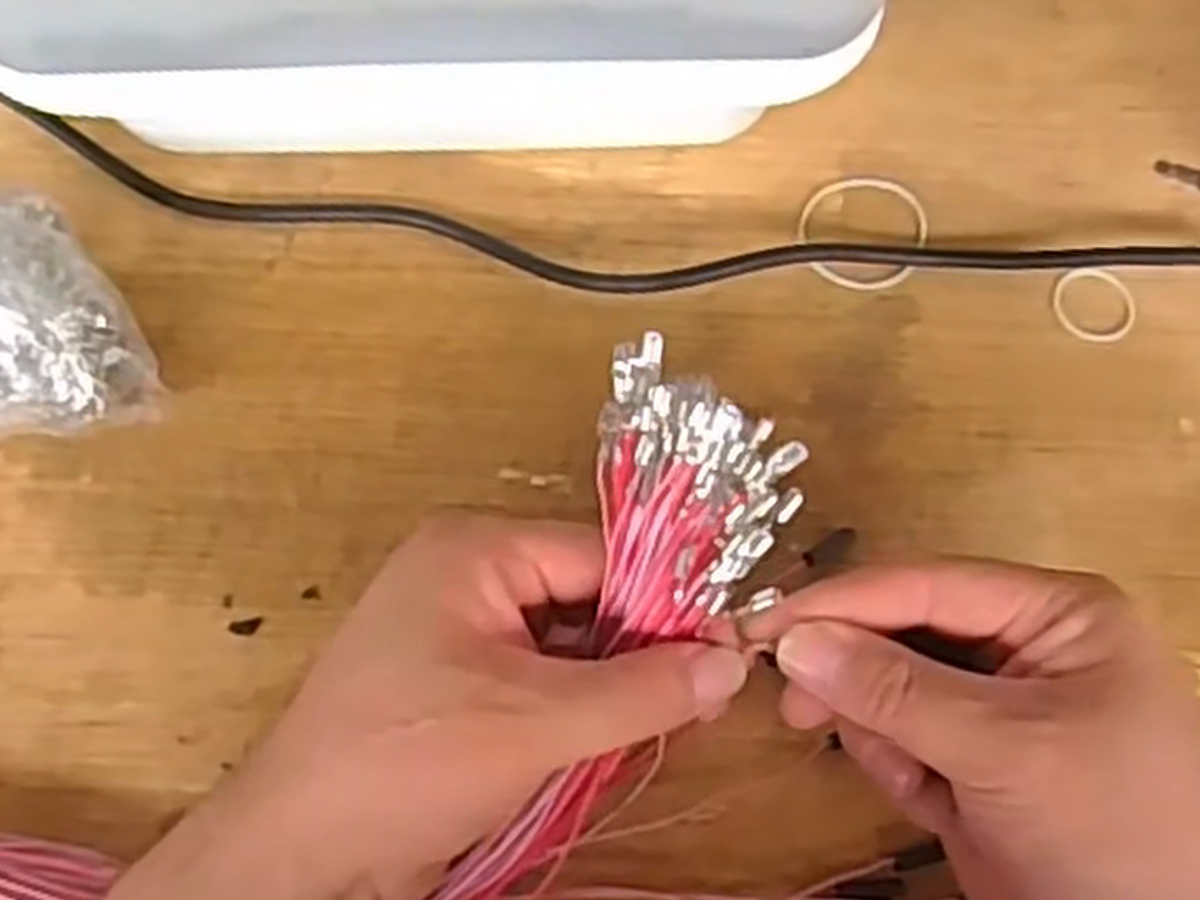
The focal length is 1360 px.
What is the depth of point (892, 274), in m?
0.49
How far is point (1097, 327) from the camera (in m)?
0.48
